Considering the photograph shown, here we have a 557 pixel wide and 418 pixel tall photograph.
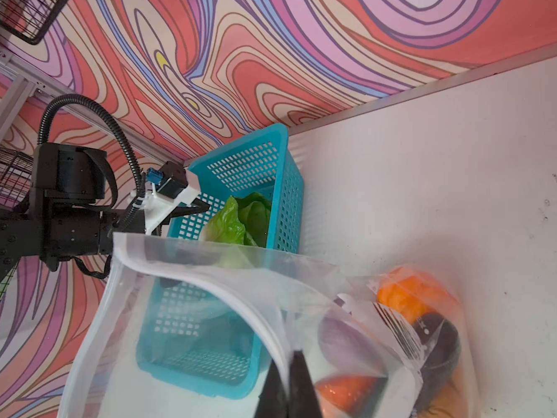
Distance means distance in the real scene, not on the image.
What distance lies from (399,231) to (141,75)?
1.904ft

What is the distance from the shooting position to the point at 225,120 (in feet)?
2.173

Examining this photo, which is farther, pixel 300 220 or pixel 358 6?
pixel 300 220

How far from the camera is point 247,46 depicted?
0.474 metres

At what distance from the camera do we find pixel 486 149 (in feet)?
1.098

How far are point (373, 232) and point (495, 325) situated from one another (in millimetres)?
163

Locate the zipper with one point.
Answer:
[202, 282]

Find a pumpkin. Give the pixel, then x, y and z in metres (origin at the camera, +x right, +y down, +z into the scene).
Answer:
(407, 292), at (0.117, 0.071, 0.250)

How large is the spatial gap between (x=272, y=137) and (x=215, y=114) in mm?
258

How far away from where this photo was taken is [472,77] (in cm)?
38.9

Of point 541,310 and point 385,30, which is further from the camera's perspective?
point 385,30

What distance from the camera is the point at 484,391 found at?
258 millimetres

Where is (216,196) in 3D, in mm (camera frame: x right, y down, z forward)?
(-135, -26, 617)

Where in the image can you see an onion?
(346, 339)

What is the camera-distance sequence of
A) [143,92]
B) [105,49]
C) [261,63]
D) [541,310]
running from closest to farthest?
[541,310] → [261,63] → [105,49] → [143,92]

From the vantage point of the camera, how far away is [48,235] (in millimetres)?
333

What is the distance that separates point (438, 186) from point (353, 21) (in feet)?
0.809

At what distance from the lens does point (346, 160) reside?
0.466m

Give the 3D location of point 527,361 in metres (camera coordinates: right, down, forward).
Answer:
(0.228, 0.129, 0.248)

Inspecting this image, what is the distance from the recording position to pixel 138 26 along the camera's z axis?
0.493m

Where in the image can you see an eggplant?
(441, 348)
